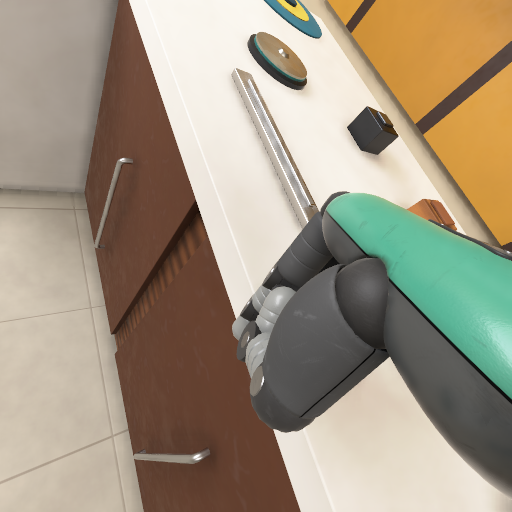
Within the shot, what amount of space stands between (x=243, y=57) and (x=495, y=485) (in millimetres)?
547

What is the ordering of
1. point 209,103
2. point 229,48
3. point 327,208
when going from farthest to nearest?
point 229,48 > point 209,103 > point 327,208

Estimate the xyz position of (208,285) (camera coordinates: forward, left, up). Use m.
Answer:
(0.418, 0.067, -0.042)

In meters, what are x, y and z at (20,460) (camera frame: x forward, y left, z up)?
(0.742, 0.592, -0.514)

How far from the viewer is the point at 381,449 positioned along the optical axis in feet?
0.802

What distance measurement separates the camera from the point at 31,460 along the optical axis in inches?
29.62

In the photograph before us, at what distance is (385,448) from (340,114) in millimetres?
555

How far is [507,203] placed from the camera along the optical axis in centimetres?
83.5

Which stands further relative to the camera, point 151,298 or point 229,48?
point 151,298

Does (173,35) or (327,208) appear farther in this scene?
(173,35)

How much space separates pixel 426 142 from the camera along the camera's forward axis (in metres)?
1.048

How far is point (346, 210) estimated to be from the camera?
0.129m

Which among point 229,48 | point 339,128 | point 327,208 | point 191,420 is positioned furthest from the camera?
point 339,128

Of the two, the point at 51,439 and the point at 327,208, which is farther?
the point at 51,439

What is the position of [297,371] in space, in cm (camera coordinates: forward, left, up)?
(10.3, -1.5, -4.0)

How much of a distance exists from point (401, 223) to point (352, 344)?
0.044m

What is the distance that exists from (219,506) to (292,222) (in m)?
0.435

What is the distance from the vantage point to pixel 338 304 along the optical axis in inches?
3.77

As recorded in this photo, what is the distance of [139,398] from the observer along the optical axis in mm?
730

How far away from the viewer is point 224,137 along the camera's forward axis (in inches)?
13.25

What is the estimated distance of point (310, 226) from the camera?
0.163 metres

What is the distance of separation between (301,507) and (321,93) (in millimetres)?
630

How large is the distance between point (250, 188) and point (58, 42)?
2.457 ft
